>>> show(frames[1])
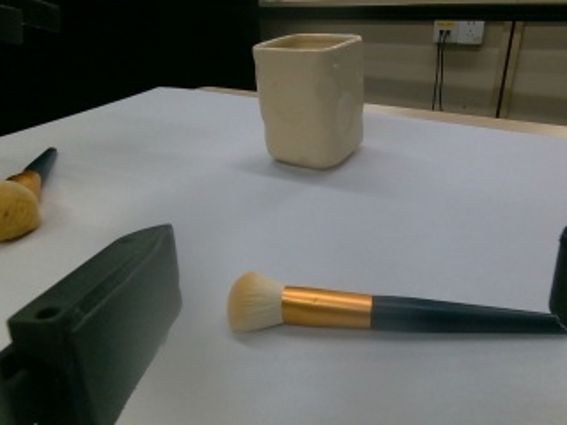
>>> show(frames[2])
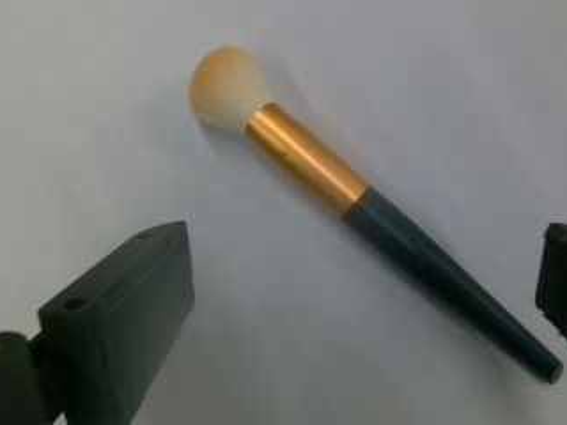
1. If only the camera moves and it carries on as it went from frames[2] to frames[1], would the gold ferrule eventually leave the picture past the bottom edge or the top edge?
the bottom edge
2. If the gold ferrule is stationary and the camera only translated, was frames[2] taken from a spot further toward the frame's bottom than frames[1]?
yes
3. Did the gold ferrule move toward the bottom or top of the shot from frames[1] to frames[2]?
top
